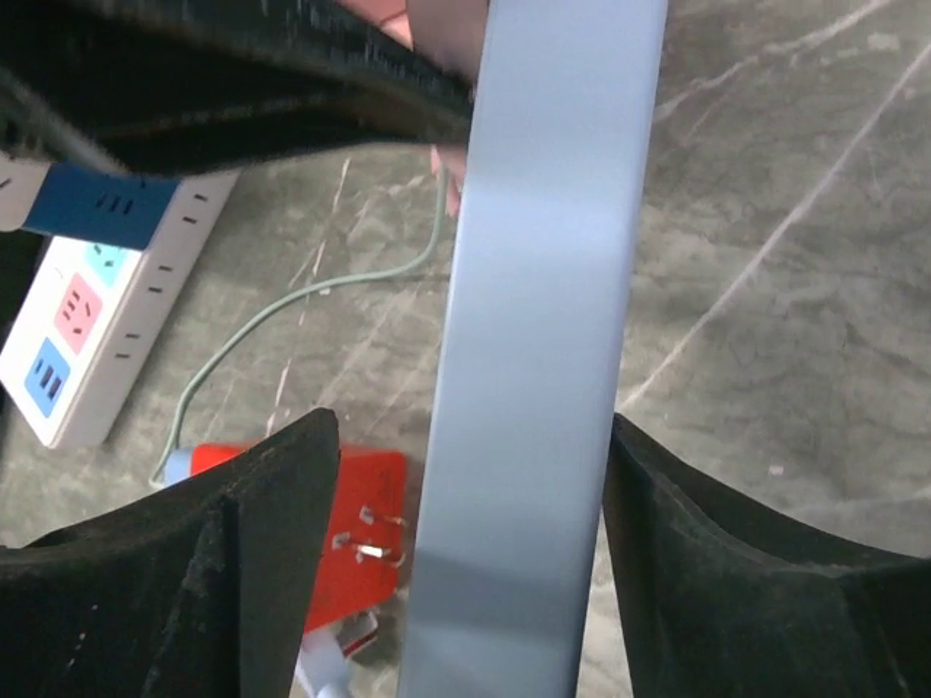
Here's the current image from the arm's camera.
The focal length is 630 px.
- Give the horizontal offset in the image from the fingertips to the white power strip @ (104, 291). Answer in m. No need to be exact.
= 0.19 left
- Forward distance along the gripper's pointing direction, fingertips to the white power strip @ (104, 291) in m? No need to be exact. Digits only.
= 0.15
